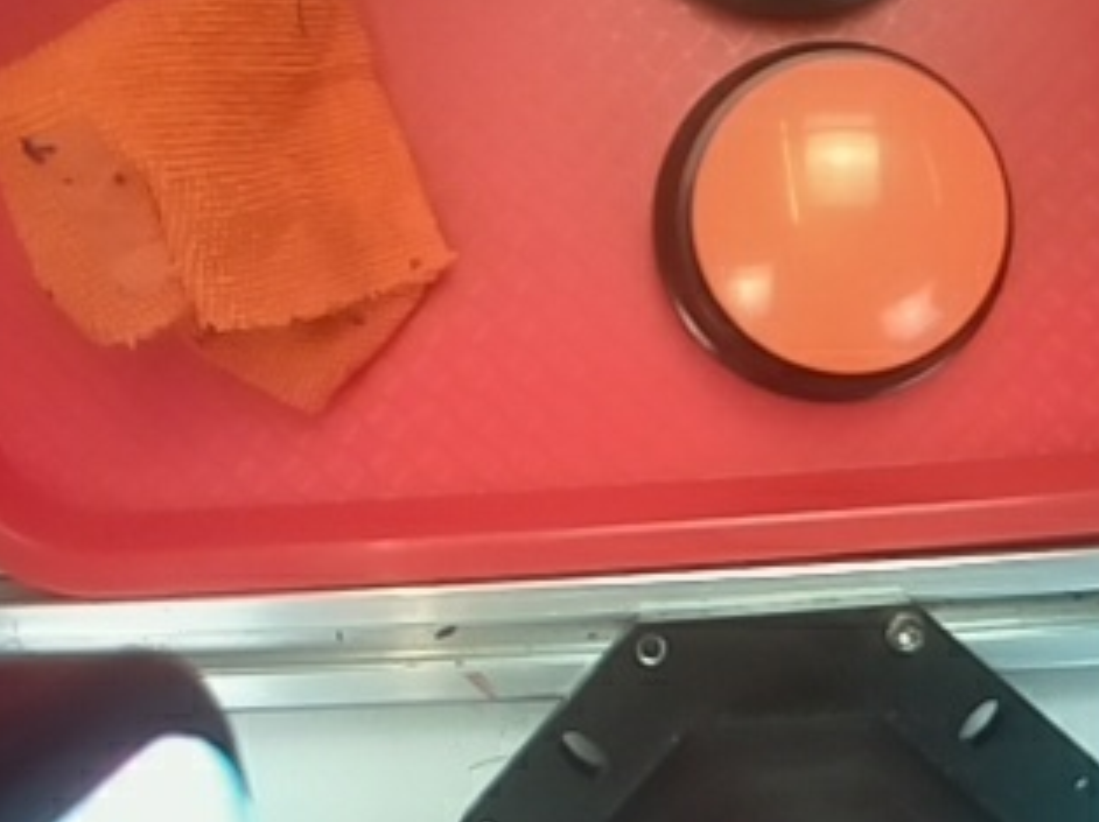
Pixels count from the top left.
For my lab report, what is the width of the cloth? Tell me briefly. 3.5in wide.
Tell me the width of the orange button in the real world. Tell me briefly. Looks like 3.1in.
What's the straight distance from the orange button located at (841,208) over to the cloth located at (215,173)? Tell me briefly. About 5.2in.
